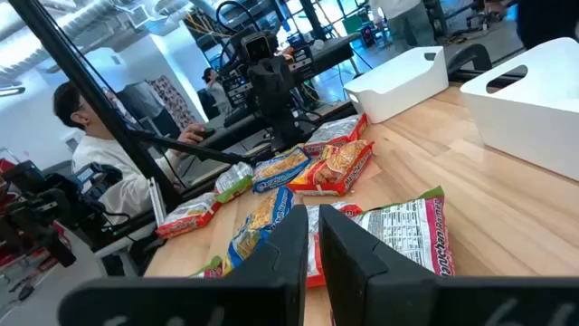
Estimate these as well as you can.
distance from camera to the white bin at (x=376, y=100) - 59.1 cm.
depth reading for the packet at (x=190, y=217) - 59.5 cm.
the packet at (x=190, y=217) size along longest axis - 14.6 cm.
